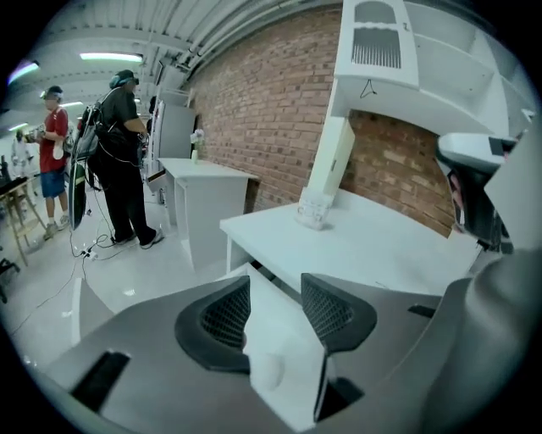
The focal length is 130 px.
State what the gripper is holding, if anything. Nothing, it looks empty
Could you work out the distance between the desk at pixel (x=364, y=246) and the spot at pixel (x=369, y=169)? 517 mm
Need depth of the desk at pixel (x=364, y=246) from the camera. 256 mm
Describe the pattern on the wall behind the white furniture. The wall has a pattern of reddish-brown bricks laid in rows with lighter mortar lines.
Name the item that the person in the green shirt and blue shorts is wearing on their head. A cap, but the shirt is red
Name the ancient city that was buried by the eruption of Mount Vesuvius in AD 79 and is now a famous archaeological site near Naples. Pompeii was buried by the eruption of Mount Vesuvius in AD 79.
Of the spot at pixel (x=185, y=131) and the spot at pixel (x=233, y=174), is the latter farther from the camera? no
